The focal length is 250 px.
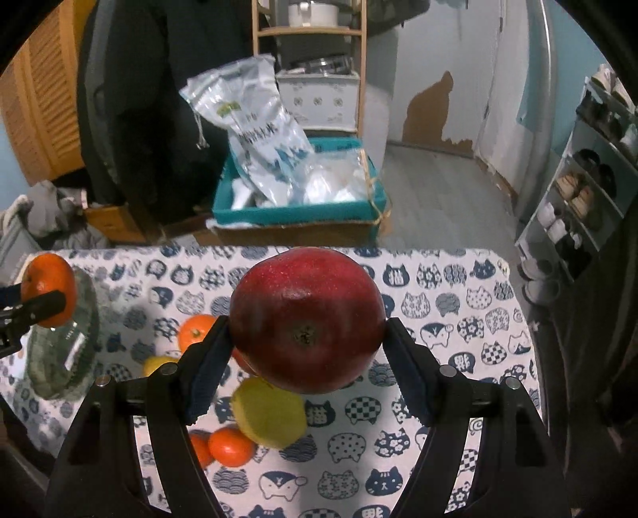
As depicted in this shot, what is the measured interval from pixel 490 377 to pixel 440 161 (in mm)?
1493

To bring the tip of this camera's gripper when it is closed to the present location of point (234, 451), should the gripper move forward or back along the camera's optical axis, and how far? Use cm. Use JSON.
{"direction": "forward", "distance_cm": 4.4}

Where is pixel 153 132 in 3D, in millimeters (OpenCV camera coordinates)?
(-374, -302, 451)

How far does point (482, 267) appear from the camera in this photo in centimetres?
31.5

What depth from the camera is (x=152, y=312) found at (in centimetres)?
28.8

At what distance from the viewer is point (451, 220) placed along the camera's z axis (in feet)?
3.20

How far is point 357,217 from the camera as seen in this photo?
0.49 m

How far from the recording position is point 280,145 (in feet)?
1.67

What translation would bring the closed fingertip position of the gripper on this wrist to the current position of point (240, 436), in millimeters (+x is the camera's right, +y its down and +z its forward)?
(-68, 140, 61)

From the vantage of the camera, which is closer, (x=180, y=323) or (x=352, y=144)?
(x=180, y=323)

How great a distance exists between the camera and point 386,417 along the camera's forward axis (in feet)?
0.73

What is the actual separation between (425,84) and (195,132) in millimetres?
1345

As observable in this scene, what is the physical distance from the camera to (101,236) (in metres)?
0.80

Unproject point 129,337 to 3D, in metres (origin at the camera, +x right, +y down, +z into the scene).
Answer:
(-0.242, 0.108, 0.257)

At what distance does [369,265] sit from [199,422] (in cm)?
29.8

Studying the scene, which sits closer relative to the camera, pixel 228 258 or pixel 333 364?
pixel 333 364

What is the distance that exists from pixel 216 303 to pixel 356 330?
26.4 centimetres

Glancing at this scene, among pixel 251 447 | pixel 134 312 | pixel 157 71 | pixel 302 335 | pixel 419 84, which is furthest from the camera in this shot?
pixel 419 84

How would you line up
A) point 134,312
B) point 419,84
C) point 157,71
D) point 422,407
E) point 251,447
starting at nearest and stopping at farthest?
1. point 422,407
2. point 251,447
3. point 134,312
4. point 157,71
5. point 419,84

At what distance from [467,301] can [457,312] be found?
2.4 centimetres

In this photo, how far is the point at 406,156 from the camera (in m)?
1.35

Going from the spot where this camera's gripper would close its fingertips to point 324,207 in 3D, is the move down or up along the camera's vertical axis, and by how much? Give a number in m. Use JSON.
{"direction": "up", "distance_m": 0.133}

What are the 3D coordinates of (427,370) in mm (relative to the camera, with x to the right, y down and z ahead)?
(42, 40, 73)

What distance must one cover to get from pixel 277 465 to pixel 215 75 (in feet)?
2.06

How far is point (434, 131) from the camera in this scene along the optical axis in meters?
1.31

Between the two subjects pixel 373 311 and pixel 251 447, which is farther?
pixel 251 447

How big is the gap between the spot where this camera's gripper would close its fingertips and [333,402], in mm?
170
